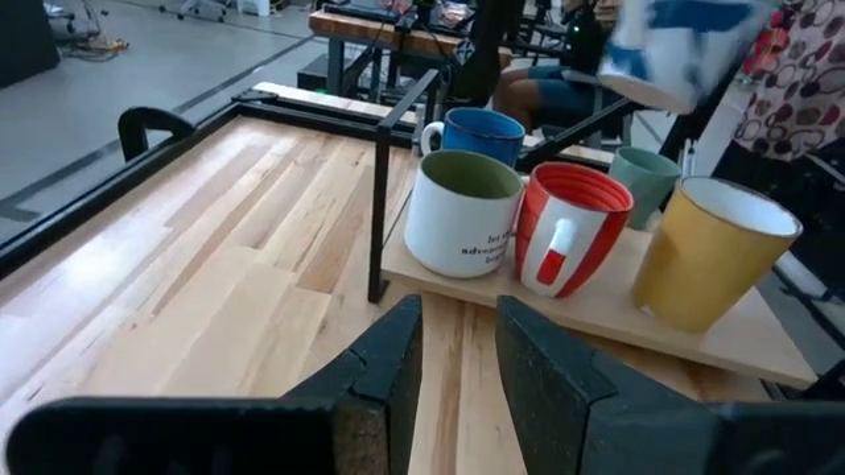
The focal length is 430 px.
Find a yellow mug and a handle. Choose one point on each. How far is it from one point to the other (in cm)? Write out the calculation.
Yellow mug: at (726, 232), depth: about 32.4 cm
Handle: at (564, 235), depth: about 32.9 cm
Gap in the image plane: about 12.4 cm
Depth gap = 32.9 - 32.4 = 0.5 cm
Distance = sqrt(gap in the image plane^2 + depth gap^2) = sqrt(12.4^2 + 0.5^2) = 12.4 cm
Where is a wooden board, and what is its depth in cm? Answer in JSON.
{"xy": [746, 345], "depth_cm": 39.2}
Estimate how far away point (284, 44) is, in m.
4.31
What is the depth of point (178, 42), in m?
3.81
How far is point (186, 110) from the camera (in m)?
2.75
